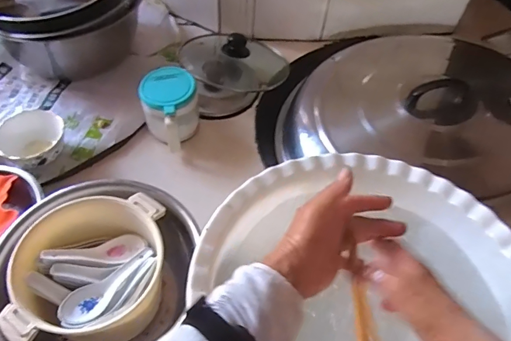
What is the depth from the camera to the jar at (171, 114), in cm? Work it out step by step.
Edges: (174, 65), (174, 152)
Physical size across the view ≈ 15.3 cm
Size in the image = 152 - 65 = 87 px
Focal length ≈ 410 px
Distance from the camera = focal length · physical size / size in the image = 410 · 15.3 / 87 = 72.1 cm
